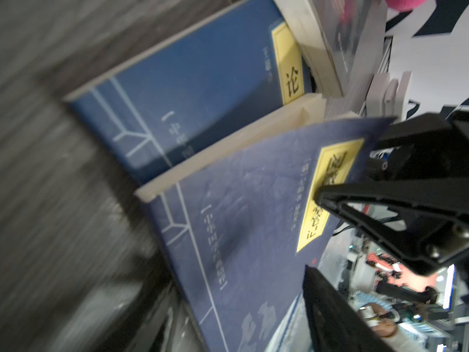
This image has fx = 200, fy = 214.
If image x increased to the left instead, would the x of the yellow label @ (336,158) minus the x of the navy book @ (242,225) be positive or negative? negative
A hand reaching in from which edge of the photo is more likely to knock the yellow label @ (336,158), right or left? right
